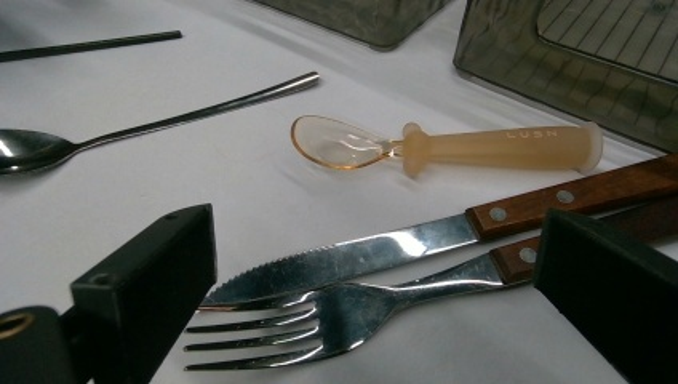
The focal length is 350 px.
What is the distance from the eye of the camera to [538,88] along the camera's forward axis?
167 mm

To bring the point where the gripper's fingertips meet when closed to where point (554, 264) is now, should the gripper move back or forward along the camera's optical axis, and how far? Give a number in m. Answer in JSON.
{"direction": "back", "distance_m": 0.035}

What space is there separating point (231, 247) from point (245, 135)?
63mm

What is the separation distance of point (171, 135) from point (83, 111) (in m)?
0.065

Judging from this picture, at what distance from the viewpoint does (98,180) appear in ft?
0.546

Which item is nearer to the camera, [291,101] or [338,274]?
[338,274]

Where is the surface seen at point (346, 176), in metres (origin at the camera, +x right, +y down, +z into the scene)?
(0.003, -0.007, 0.156)

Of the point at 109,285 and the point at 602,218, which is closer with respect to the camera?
the point at 109,285

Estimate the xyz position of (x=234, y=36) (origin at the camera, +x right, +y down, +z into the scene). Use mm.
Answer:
(-70, -105, 233)

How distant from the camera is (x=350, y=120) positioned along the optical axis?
17.7 centimetres

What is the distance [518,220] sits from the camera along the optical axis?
0.129 metres

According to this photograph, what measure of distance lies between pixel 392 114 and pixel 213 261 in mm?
124

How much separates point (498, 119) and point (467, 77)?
35mm

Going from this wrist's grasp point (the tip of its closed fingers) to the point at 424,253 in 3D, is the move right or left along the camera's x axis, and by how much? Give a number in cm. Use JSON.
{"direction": "right", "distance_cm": 2.3}

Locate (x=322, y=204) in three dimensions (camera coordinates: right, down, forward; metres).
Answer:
(-0.007, 0.005, 0.148)

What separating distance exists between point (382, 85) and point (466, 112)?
0.154 ft

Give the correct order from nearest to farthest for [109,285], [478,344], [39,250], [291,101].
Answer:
[109,285], [478,344], [39,250], [291,101]

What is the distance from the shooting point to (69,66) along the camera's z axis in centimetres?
22.8

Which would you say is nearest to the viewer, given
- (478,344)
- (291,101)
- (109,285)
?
(109,285)

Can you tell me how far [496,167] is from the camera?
152 millimetres

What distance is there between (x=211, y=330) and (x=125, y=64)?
0.192 metres

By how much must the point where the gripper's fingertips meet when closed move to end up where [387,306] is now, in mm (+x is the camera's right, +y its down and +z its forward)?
(8, 32, 6)

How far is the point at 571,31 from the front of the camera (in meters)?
0.205

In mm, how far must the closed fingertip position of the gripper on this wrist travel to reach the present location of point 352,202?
35

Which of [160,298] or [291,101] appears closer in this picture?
[160,298]

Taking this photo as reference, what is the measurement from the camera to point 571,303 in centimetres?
7.4

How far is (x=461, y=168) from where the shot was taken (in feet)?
0.503
